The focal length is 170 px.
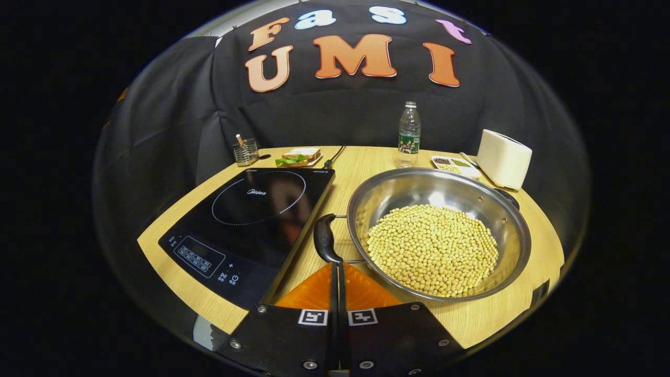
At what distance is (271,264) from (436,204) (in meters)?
0.319

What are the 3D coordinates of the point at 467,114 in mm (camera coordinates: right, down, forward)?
(638, -437, 537)

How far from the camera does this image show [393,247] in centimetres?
22.6

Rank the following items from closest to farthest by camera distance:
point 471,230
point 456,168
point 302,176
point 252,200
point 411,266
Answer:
1. point 411,266
2. point 471,230
3. point 252,200
4. point 302,176
5. point 456,168

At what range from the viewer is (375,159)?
0.569 meters

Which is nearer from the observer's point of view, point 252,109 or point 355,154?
point 355,154

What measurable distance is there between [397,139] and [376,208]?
22.90 inches

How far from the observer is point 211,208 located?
27.5cm

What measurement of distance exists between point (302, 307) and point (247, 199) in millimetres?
280

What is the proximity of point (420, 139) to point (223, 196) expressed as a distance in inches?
31.92

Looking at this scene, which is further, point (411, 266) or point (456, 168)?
point (456, 168)

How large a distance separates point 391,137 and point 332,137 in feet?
0.952

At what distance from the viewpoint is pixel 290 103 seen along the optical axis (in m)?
0.713

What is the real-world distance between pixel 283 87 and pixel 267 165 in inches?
19.56

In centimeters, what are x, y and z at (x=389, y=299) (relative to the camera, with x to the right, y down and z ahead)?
(3.3, 7.6, 8.2)

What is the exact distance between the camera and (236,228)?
0.227 metres

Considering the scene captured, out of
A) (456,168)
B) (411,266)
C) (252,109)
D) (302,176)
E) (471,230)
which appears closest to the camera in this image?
(411,266)

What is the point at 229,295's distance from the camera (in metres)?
0.129

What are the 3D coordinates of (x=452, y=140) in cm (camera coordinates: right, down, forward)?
(57.1, -29.7, 64.2)

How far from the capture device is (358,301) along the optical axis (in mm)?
82

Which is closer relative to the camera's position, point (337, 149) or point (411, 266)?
point (411, 266)

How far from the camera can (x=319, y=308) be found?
7.5cm

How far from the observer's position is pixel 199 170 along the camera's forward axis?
0.742 m
